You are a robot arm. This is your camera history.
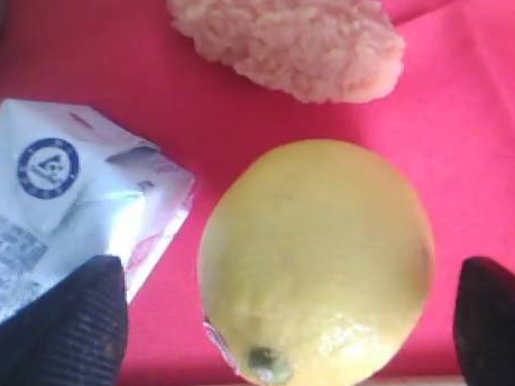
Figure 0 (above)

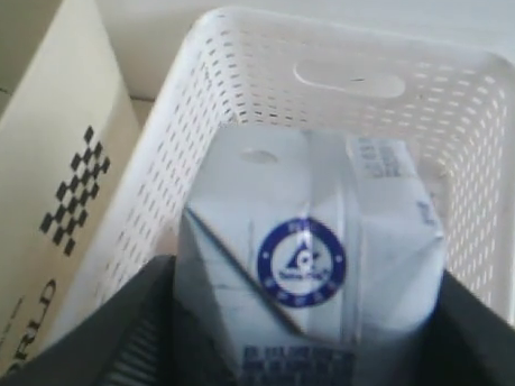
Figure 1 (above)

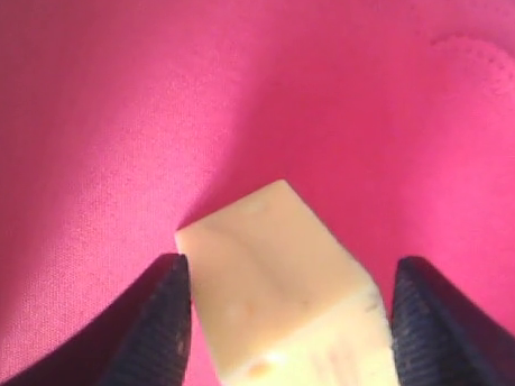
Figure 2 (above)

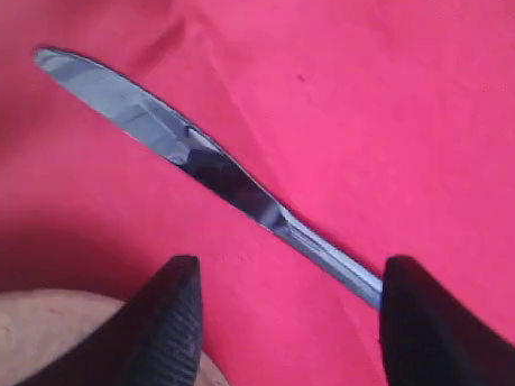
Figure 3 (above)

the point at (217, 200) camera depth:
21 centimeters.
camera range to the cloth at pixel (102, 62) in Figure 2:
14 centimeters.
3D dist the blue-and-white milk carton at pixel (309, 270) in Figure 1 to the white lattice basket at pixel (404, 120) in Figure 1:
20 centimeters.
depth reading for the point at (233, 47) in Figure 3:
20 centimeters.
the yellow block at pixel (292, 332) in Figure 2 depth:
11 centimeters.
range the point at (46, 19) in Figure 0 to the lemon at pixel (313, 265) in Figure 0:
12 centimeters.
